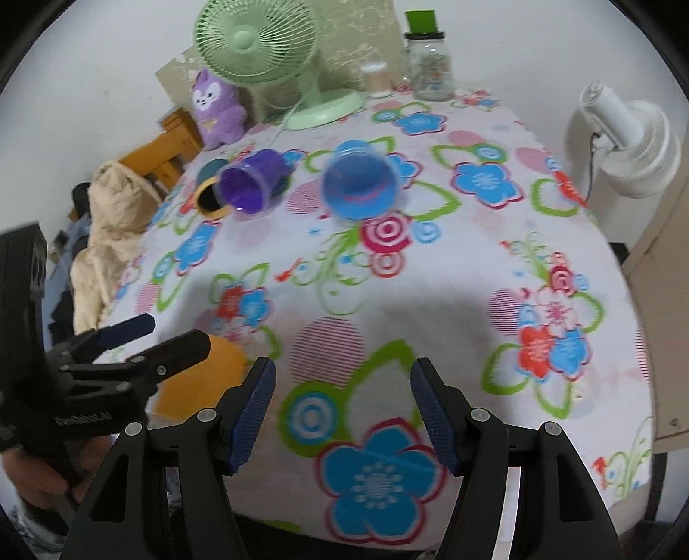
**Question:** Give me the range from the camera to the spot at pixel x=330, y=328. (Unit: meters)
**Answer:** Maybe 0.208 meters.

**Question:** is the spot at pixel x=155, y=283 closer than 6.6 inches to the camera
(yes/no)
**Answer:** no

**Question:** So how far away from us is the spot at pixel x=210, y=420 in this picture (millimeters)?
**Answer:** 68 millimeters, roughly.

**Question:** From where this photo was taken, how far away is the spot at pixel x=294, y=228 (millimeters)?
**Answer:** Depth: 279 millimeters.

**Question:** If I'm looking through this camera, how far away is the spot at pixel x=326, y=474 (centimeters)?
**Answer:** Close to 15.1 centimeters.

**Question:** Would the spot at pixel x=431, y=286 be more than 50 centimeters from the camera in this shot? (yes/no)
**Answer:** no

